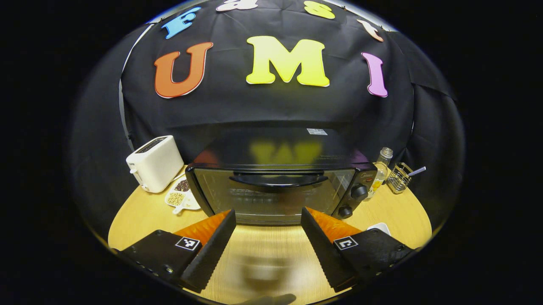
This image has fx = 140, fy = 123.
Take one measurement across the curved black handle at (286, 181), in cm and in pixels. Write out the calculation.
True size ~ 12.4 cm
Edges: (234, 181), (324, 181)
Apparent size = 324 - 234 = 90 px
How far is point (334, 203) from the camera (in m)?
0.219
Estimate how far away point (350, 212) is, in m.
0.219
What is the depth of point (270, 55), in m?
0.382
